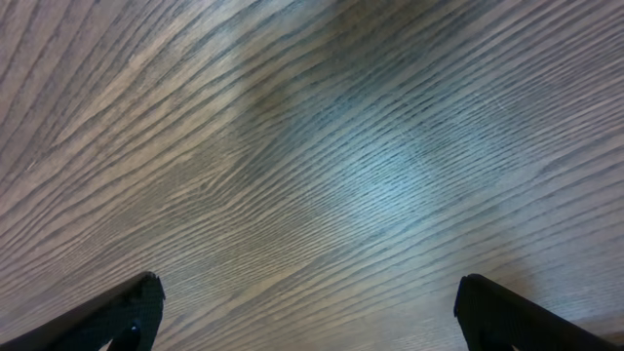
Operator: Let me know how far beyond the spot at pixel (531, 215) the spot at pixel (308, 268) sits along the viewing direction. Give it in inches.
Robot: 1.9
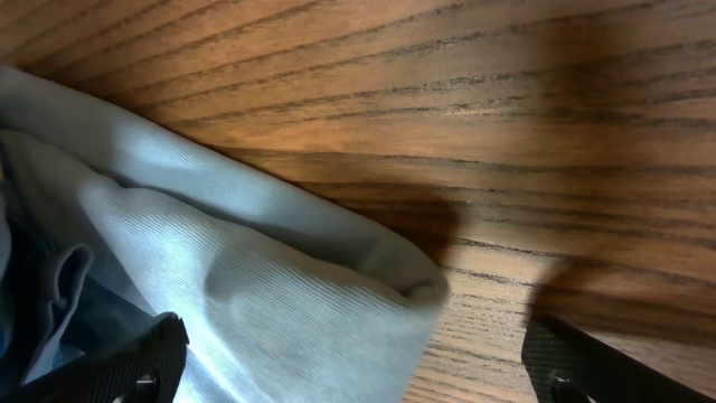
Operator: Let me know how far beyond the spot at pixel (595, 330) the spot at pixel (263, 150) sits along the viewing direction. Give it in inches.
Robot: 0.8
